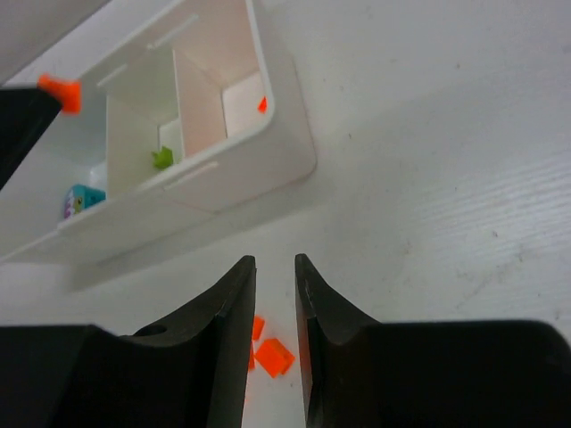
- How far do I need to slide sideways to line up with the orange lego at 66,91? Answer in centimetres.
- About 10.2 centimetres left.
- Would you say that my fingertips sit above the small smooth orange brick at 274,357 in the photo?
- Yes.
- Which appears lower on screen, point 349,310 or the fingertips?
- Point 349,310 is lower in the picture.
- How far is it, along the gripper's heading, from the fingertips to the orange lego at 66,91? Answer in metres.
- Roughly 0.076 metres ahead of the tips.
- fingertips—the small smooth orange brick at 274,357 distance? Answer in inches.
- About 4.9 inches from the small smooth orange brick at 274,357.
